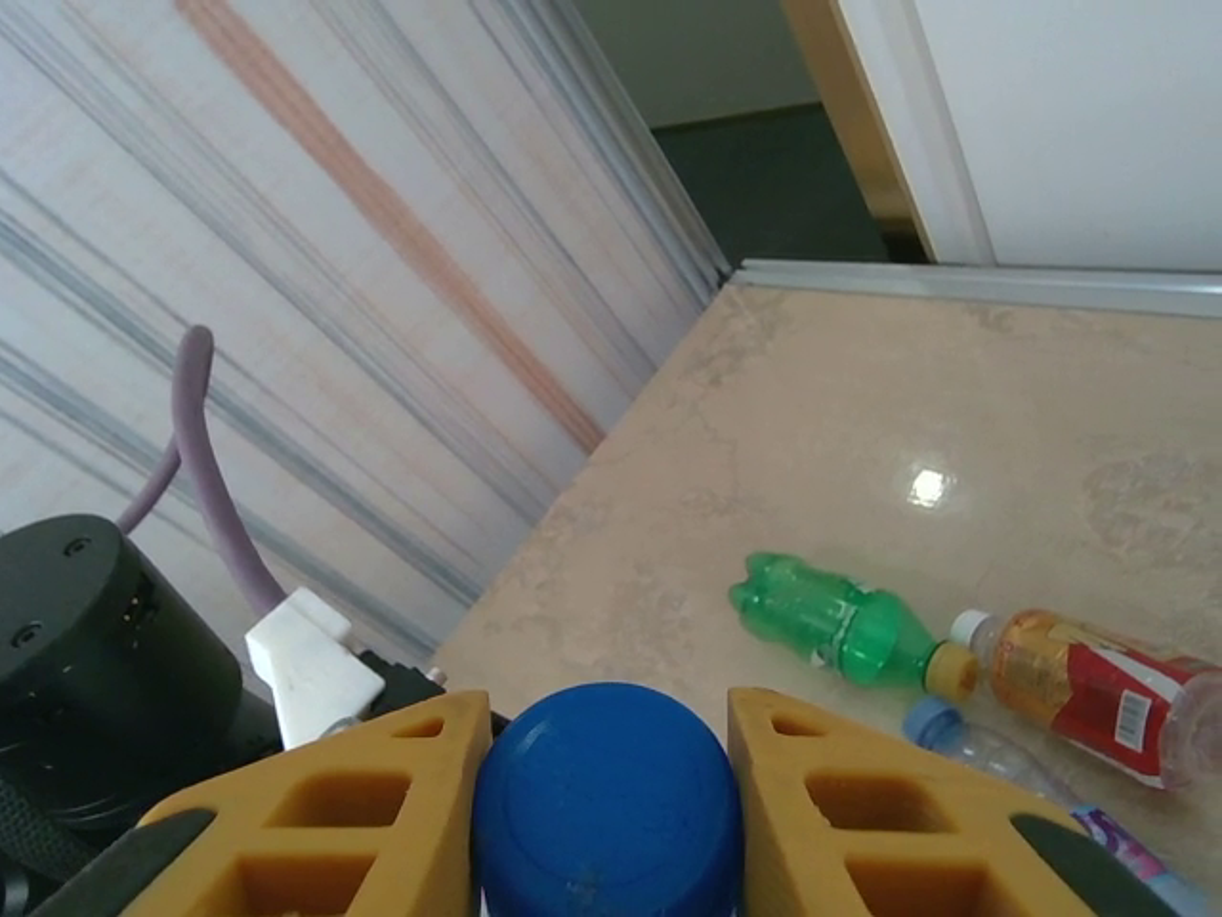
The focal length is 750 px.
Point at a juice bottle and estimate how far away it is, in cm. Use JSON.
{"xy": [1135, 702], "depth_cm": 33.7}
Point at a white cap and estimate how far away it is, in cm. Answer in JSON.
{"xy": [969, 619], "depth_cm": 44.2}
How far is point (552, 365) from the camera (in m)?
0.832
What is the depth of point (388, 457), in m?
0.745
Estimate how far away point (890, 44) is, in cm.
61.5
